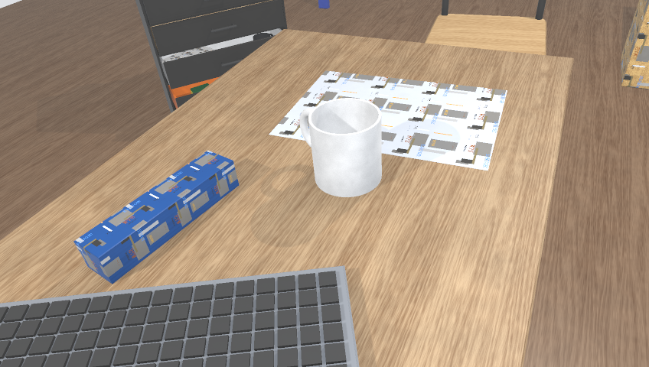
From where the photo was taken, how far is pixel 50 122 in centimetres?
255.0

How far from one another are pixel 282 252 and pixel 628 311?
1.313 m

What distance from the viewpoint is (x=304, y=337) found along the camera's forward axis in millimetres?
390

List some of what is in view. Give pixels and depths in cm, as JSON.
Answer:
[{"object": "mug", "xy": [344, 153], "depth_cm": 51.4}, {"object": "box", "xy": [156, 215], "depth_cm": 49.3}]

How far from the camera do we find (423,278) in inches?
17.72

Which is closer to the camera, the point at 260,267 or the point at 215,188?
the point at 260,267

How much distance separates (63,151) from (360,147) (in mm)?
2218

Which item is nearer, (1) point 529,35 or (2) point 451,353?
(2) point 451,353

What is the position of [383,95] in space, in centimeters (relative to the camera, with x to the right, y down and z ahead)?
(9.0, -13.5, 73.5)

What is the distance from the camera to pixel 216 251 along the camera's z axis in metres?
0.500

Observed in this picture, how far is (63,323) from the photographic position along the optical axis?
421 mm

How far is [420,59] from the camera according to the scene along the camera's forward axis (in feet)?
2.716

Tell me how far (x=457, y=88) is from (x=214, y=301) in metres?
0.501

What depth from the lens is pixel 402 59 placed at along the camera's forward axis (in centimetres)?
83.4

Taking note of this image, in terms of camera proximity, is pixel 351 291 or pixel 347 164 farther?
pixel 347 164

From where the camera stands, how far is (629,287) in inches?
56.84

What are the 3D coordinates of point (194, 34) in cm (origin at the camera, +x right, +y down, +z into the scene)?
(-57.1, -65.5, 209.2)

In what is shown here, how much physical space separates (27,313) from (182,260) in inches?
5.57
